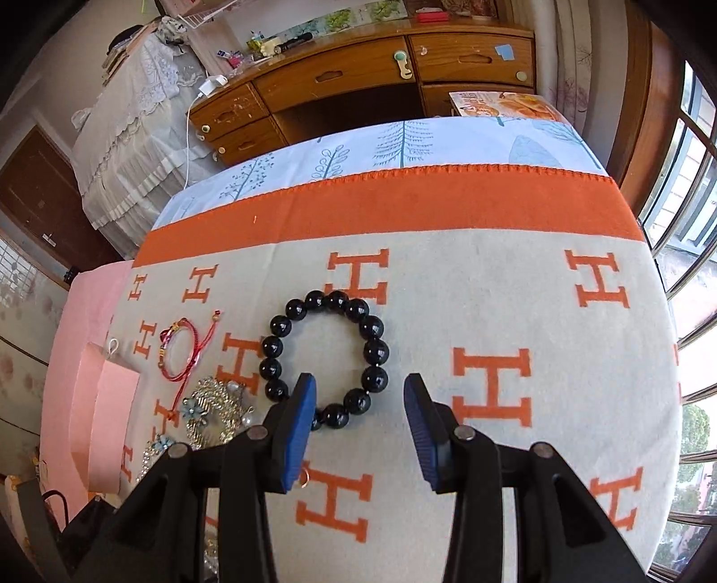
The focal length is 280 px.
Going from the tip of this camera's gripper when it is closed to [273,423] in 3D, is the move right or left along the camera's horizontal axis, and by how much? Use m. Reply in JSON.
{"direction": "left", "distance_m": 0.031}

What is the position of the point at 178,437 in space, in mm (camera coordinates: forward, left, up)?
(179, 156, -111)

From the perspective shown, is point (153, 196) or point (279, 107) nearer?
point (279, 107)

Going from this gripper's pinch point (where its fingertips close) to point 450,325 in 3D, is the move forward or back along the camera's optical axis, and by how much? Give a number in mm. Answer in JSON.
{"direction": "forward", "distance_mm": 26}

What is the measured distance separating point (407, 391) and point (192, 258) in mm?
287

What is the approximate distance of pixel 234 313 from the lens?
21.3 cm

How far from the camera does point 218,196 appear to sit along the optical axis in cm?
32.6

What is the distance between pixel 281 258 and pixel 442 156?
0.580 feet

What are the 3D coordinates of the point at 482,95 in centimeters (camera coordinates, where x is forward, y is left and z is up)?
(43.1, -27.8, 48.1)

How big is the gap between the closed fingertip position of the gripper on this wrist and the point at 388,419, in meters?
0.03

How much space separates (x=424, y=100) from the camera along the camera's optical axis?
0.60 m

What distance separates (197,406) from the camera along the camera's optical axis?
0.17m

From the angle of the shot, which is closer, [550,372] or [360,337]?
[550,372]

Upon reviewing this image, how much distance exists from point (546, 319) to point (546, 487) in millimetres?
116

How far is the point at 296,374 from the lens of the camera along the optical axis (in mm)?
172

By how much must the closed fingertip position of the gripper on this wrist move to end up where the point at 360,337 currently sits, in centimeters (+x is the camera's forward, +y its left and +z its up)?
(4.1, 0.0, 1.9)

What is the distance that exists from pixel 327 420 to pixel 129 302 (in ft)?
1.21

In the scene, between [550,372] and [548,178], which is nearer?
[550,372]

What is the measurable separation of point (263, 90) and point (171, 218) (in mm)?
612

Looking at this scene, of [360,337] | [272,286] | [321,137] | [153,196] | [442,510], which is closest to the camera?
[442,510]

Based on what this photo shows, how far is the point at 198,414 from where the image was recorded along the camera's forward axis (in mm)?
170

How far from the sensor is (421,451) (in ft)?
0.27

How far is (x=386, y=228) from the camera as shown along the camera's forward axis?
201mm

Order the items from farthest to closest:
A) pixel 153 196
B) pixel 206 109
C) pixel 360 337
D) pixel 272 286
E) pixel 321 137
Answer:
pixel 153 196 → pixel 206 109 → pixel 321 137 → pixel 272 286 → pixel 360 337

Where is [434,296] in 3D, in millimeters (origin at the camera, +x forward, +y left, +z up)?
(167, -47, 8)

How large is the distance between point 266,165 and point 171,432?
0.33 m

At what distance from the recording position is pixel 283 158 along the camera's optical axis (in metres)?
0.31
